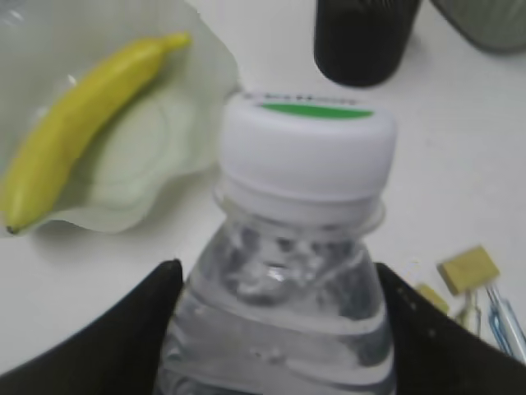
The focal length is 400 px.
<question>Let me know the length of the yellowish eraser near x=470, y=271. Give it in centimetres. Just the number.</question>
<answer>3.3</answer>
